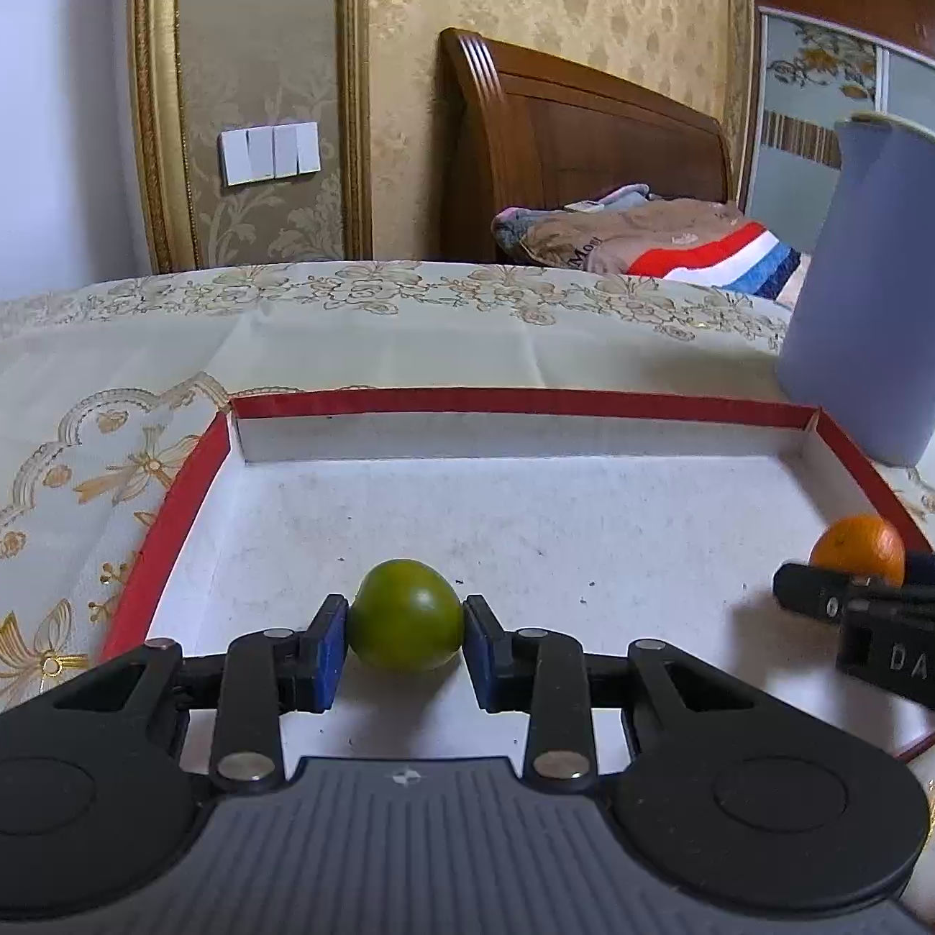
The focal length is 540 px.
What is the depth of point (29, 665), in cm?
16.0
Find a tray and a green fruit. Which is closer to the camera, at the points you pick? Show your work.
Tray: at (611, 521), depth ≈ 22.2 cm
Green fruit: at (403, 624), depth ≈ 13.8 cm
Compare the depths: 13.8 < 22.2
Answer: green fruit
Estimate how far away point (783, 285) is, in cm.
130.1
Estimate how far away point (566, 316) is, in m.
0.40
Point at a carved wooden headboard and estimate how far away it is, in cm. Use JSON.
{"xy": [552, 131], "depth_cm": 105.6}
